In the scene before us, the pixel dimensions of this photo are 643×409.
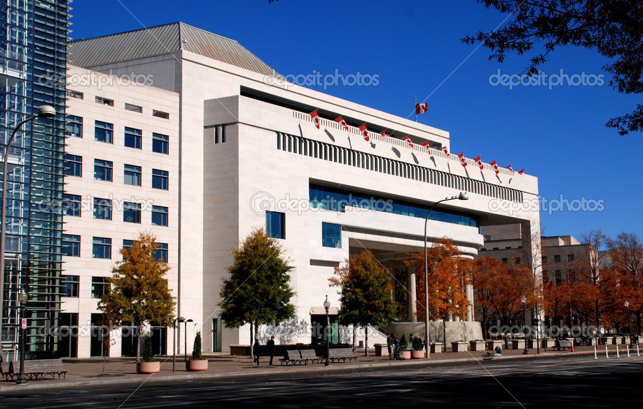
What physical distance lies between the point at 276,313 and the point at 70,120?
2064cm

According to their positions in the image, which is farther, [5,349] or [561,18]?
[5,349]

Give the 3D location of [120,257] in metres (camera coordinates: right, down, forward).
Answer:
(-15.34, 4.00, 52.66)

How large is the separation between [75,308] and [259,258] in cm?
1394

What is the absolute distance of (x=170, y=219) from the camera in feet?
185

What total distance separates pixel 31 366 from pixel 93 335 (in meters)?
20.3

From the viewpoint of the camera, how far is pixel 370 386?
2380 cm

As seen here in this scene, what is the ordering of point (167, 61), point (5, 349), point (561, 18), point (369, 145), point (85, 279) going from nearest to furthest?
point (561, 18) < point (5, 349) < point (85, 279) < point (167, 61) < point (369, 145)

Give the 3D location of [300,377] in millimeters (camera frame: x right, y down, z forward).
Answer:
(-949, 7893, 31578)

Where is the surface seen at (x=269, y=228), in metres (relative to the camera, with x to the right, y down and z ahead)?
(-4.49, 2.08, 59.44)

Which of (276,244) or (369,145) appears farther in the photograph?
(369,145)

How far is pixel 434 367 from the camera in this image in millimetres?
37875

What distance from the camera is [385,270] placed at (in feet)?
196

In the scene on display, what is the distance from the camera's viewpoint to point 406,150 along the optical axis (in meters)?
75.7

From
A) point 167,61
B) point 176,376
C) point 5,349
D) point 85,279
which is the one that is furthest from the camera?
point 167,61

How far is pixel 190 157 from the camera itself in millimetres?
58281

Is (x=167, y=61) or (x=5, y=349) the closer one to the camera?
(x=5, y=349)

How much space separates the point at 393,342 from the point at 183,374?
22.0m

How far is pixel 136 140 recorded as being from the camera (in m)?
55.0

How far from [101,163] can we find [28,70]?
32.5ft

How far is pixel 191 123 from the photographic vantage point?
58.7 meters

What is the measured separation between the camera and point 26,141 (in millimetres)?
44188

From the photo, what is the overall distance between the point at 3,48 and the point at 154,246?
1540cm
